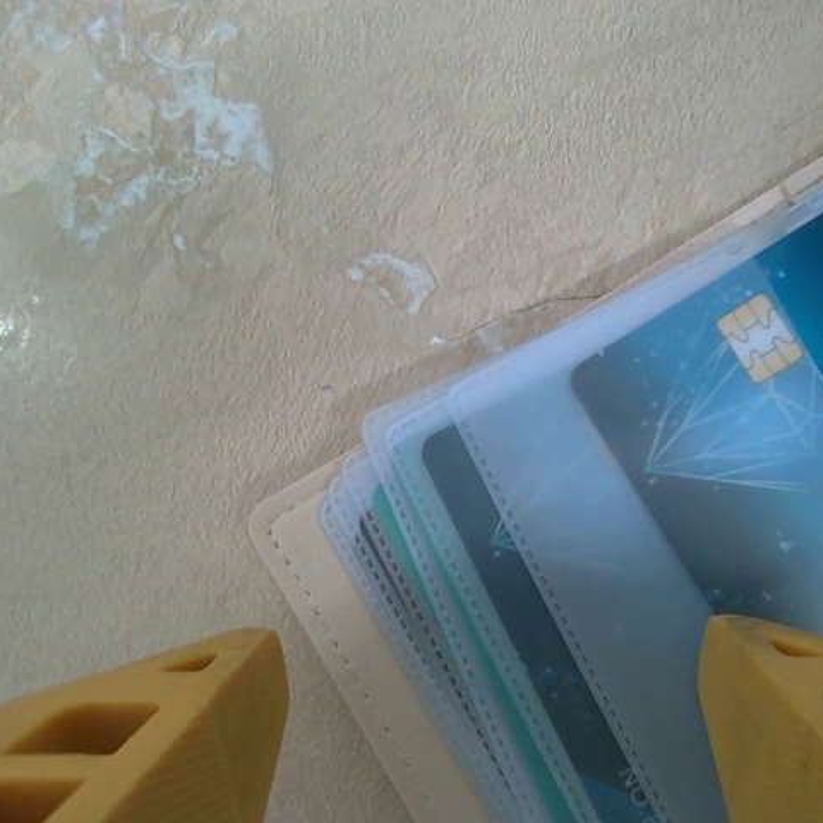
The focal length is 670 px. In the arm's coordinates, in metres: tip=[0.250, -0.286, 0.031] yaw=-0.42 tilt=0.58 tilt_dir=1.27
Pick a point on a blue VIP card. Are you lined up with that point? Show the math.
Blue VIP card: at (818, 427)
Spot straight below the gripper: (489, 645)
Gap right in the picture ≈ 0.046 m
Gap up in the picture ≈ 0.032 m
Picture right, in the arm's axes = (cos(yaw), sin(yaw)) = (cos(-0.42), sin(-0.42)) = (0.913, -0.408)
Picture up, in the arm's axes = (-sin(yaw), cos(yaw)) = (0.408, 0.913)
Move = gap right × picture right + gap up × picture up = 0.046 × (0.913, -0.408) + 0.032 × (0.408, 0.913) = (0.055, 0.010) m
New position = tip + move = (0.250, -0.286) + (0.055, 0.010) = (0.305, -0.276) m
Distance to move = √(0.055² + 0.010²) = 0.056 m
Lined up (within 0.02 m)? 0.056 ≥ 0.02, so no
